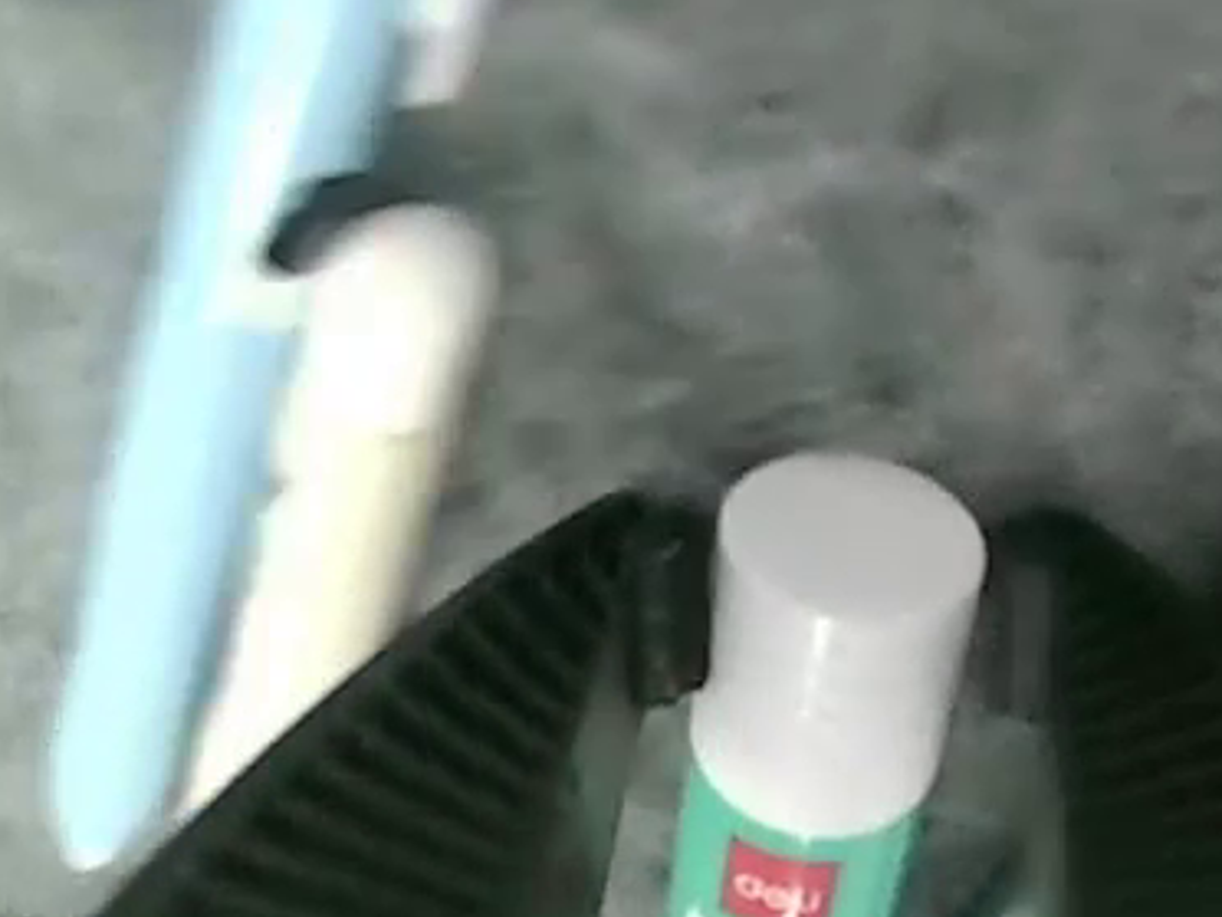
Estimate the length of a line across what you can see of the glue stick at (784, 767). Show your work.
Physical span ≈ 1.9 cm
Opposite edges: (690, 752), (923, 790)
Span in the image = √((923 − 690)² + (790 − 752)²) = 236 px
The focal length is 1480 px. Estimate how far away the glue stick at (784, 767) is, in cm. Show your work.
Distance = focal length × physical span ÷ span in the image = 1480 × 1.9 ÷ 236 = 11.9 cm
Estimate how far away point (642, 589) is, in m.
0.113
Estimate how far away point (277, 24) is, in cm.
9.9
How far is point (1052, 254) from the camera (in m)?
0.109
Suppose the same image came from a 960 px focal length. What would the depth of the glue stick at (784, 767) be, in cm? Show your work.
Distance = focal length × physical span ÷ span in the image = 960 × 1.9 ÷ 236 = 7.7 cm
